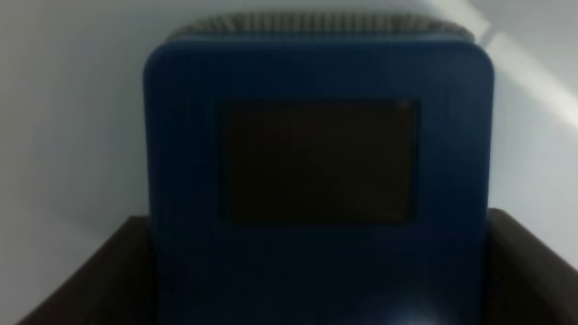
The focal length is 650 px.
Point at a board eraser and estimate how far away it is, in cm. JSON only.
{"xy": [317, 174], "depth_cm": 10.5}
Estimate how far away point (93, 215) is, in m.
0.128
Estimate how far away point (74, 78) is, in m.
0.122
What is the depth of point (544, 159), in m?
0.129
